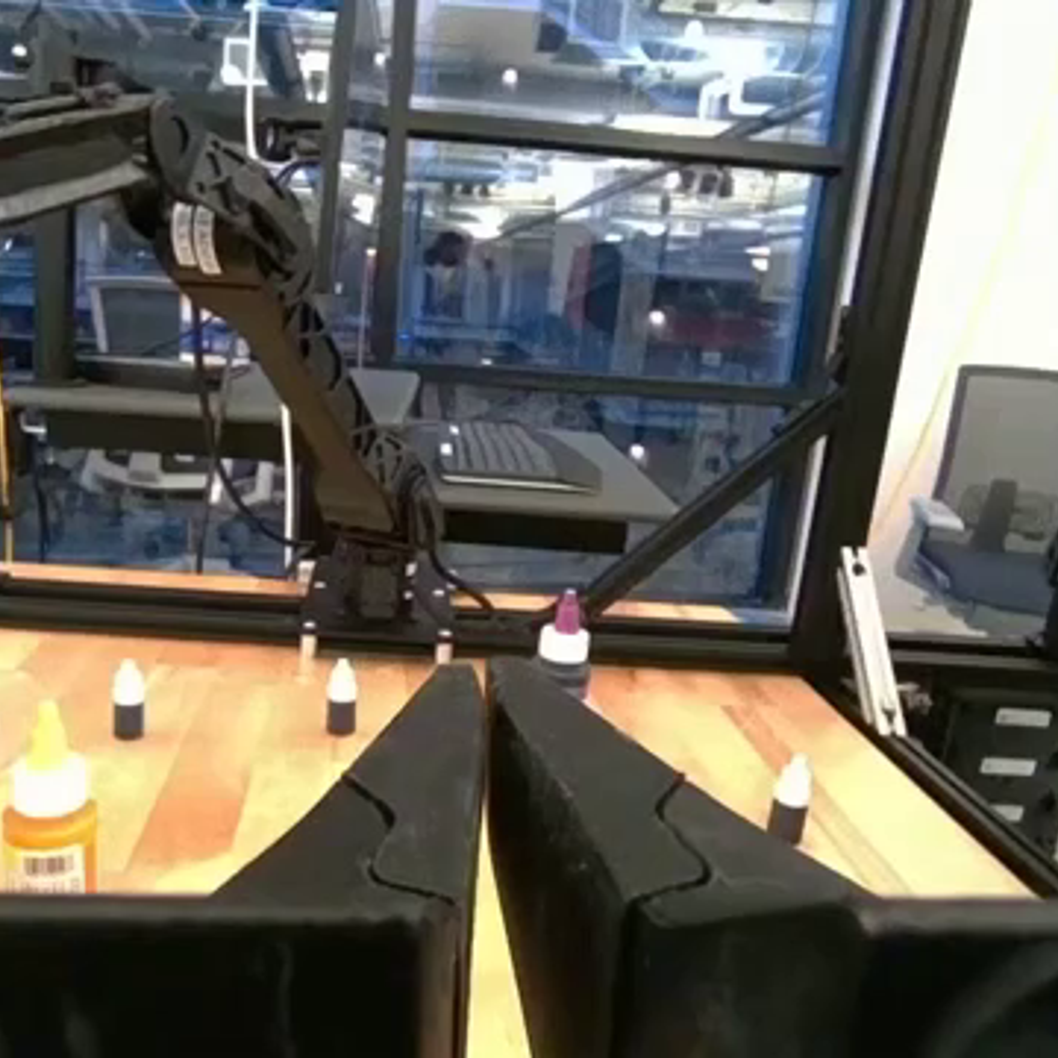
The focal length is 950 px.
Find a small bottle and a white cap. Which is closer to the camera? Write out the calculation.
Small bottle: at (48, 827), depth ≈ 35.3 cm
White cap: at (342, 689), depth ≈ 63.4 cm
Comparison: 35.3 < 63.4
Closer to the camera: small bottle
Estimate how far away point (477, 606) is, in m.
0.842
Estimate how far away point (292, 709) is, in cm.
64.9
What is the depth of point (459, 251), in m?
3.201
